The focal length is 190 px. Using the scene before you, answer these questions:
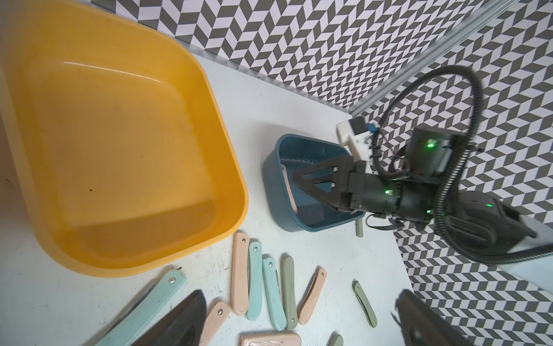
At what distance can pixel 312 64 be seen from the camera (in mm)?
495

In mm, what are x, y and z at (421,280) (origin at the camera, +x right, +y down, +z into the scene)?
(454, 317, 668)

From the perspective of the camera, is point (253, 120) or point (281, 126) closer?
point (253, 120)

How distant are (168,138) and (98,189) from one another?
94 mm

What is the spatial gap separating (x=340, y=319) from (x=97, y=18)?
52.9 centimetres

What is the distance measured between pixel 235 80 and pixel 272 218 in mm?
266

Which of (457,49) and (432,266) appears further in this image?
(432,266)

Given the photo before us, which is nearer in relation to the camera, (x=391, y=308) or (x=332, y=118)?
(x=391, y=308)

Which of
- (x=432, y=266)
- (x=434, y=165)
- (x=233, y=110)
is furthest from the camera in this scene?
(x=432, y=266)

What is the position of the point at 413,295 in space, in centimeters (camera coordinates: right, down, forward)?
(5.4, 4.6, 8.5)

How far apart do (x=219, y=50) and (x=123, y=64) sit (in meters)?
0.193

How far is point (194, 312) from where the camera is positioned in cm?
8.3

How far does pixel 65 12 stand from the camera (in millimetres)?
184

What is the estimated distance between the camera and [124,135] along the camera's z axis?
231 millimetres

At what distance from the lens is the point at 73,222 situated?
18.3 cm

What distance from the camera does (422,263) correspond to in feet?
2.174

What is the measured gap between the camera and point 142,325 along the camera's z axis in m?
0.191

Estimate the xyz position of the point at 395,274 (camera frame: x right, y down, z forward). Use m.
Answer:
(0.319, 0.258, 0.583)

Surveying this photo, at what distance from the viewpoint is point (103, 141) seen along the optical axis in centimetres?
21.6

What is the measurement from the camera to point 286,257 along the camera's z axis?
327 millimetres

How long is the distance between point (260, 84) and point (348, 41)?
0.237 m

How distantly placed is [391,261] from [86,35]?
29.50 inches

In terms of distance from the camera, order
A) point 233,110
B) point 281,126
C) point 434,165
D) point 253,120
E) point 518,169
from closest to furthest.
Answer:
point 434,165
point 233,110
point 253,120
point 281,126
point 518,169
